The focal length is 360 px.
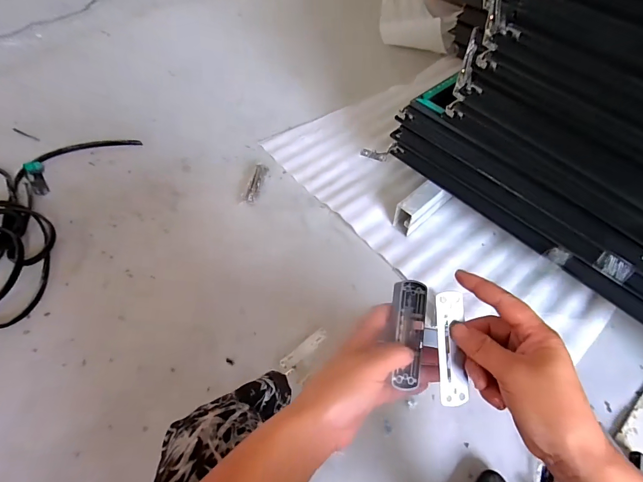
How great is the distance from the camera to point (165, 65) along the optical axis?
1635mm

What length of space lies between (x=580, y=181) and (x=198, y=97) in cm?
141.8

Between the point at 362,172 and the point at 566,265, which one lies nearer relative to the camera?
the point at 566,265

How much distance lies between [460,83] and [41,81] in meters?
1.608

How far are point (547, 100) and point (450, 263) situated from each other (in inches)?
18.13

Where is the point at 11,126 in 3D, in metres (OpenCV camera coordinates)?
(-1.126, -0.418, 1.412)

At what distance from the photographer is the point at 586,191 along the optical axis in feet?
2.396

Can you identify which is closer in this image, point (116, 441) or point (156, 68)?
point (116, 441)

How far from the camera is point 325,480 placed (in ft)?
2.344

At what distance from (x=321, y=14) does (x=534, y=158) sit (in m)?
1.380

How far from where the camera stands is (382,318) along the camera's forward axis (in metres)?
0.343

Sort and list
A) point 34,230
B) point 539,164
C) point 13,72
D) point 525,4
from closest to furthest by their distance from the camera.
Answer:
point 525,4 < point 539,164 < point 34,230 < point 13,72

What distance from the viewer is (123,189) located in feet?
3.971

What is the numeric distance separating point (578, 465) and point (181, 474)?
0.943 ft

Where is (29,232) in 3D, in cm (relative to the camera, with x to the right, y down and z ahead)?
(-81.7, -2.4, 108.7)

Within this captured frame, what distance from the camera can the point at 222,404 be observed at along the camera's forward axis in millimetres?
345

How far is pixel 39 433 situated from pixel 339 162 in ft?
3.406

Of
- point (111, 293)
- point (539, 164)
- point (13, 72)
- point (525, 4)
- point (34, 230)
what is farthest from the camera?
point (13, 72)

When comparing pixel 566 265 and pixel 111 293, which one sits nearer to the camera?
pixel 566 265

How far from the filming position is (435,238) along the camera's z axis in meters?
1.042

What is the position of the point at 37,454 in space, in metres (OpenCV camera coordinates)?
(-0.569, 0.432, 0.775)

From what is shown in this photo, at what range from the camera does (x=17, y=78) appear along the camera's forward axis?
1521 millimetres

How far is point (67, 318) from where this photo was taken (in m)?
0.940
